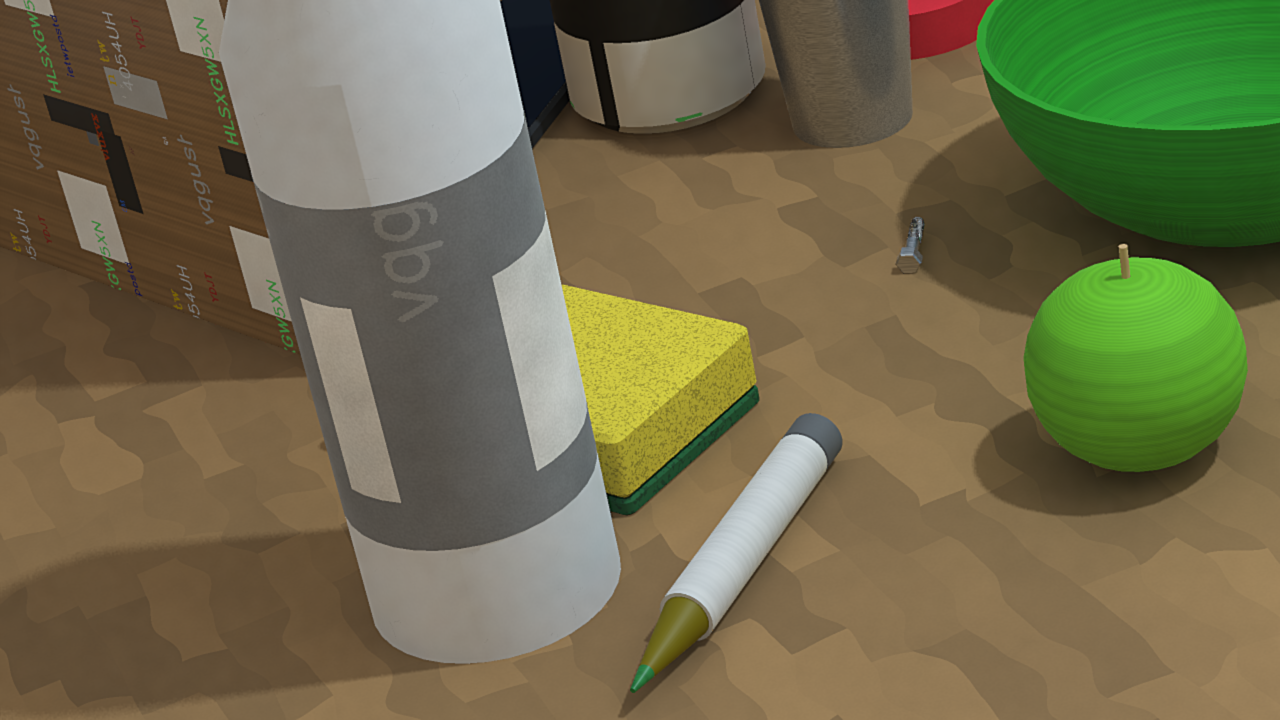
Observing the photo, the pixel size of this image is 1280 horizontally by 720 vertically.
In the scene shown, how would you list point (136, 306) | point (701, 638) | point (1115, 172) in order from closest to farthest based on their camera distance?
point (701, 638)
point (1115, 172)
point (136, 306)

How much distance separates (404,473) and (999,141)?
33.9 centimetres

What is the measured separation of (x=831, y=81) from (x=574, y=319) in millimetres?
175

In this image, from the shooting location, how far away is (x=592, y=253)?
102.2cm

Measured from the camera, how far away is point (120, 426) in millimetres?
974

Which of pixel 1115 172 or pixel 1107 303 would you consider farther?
pixel 1115 172

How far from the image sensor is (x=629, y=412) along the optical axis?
2.849ft

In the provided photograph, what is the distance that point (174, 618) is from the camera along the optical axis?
2.847 ft

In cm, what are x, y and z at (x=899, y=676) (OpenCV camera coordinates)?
(7.1, 8.7, 78.1)

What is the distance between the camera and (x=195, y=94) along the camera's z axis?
0.957 metres

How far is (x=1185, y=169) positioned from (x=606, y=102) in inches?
10.90

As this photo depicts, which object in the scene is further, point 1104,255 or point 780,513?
point 1104,255

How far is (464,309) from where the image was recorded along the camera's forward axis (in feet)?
2.509

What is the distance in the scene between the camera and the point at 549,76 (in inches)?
44.86

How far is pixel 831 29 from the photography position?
3.378 feet

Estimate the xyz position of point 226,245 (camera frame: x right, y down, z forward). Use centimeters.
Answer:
(-14.4, -4.0, 99.2)

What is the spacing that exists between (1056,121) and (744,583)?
0.632 feet
